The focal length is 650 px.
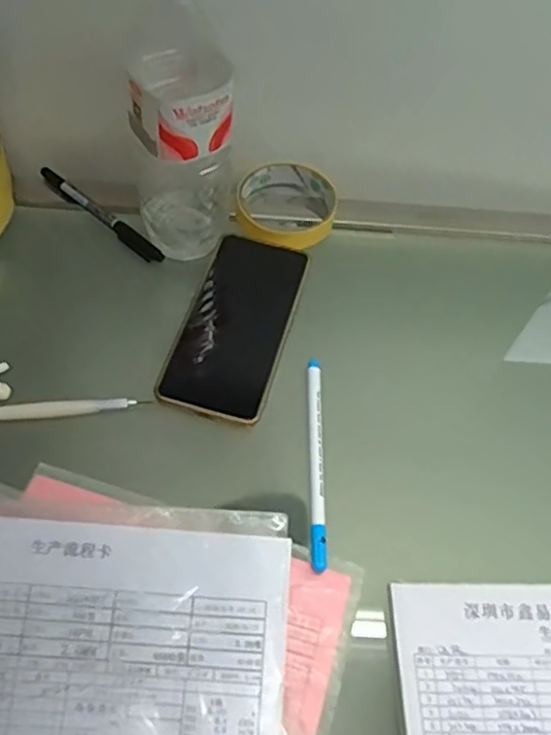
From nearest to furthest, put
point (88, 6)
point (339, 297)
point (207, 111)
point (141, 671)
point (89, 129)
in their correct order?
point (141, 671) → point (207, 111) → point (88, 6) → point (89, 129) → point (339, 297)

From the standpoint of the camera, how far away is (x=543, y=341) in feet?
2.07

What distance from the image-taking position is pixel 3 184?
1.604 feet

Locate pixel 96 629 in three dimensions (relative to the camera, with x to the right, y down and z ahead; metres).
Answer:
(-0.083, 0.122, 0.299)

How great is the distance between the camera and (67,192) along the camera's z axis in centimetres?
54.9

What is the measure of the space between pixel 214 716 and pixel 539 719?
0.19 metres

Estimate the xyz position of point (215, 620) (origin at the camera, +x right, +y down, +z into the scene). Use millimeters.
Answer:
(-29, 120, 306)

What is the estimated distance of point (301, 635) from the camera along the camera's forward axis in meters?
0.38

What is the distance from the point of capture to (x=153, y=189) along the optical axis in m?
0.54

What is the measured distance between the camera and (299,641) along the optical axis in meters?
0.38

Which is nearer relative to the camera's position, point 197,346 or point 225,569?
point 225,569

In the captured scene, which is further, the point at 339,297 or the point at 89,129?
the point at 339,297

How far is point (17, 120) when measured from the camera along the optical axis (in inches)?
21.42

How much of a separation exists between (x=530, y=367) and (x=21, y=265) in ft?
1.57

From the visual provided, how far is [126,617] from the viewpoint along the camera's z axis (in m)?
0.30

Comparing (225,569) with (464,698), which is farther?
(464,698)

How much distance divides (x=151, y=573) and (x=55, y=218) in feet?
1.09

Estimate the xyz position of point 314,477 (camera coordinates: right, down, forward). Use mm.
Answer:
(25, 72, 422)

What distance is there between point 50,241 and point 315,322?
0.25 meters

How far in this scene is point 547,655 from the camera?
38.0 centimetres

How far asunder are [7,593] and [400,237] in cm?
43.0

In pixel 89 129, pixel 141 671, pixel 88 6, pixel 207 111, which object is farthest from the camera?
pixel 89 129

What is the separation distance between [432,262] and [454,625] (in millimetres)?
334
